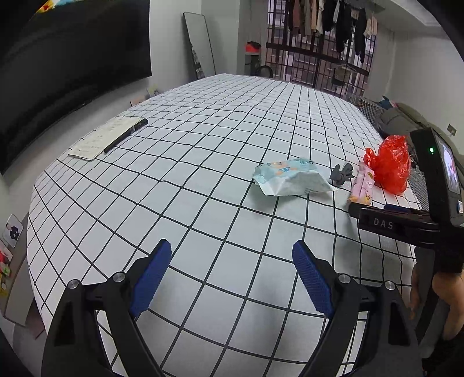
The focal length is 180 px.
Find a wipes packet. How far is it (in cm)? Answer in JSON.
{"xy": [290, 180], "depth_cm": 18.9}
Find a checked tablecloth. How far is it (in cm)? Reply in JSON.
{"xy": [202, 144], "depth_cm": 29.6}
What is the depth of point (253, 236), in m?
0.178
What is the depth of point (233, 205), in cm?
20.5
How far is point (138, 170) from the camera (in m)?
0.244
